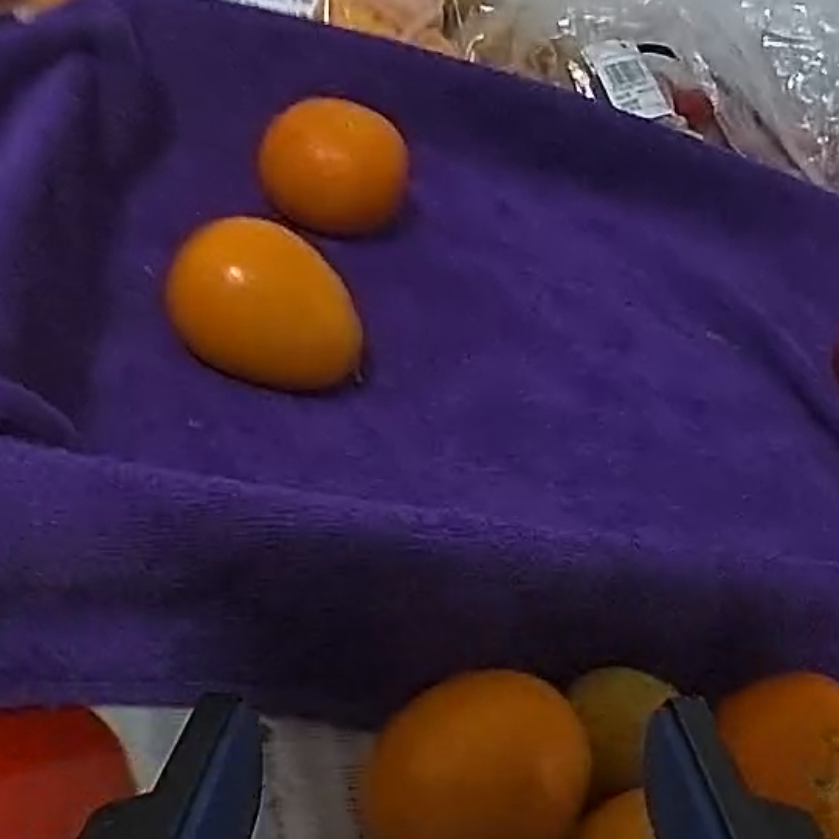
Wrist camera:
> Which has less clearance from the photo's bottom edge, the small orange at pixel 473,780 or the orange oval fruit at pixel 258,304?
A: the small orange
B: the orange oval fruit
A
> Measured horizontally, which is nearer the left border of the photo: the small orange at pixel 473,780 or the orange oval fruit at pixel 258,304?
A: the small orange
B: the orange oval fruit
B
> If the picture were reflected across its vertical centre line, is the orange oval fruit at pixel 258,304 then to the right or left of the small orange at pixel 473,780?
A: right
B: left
A
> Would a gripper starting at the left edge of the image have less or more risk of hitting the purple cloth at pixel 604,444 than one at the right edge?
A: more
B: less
B
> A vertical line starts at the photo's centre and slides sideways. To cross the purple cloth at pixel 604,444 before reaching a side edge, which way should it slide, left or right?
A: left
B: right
B
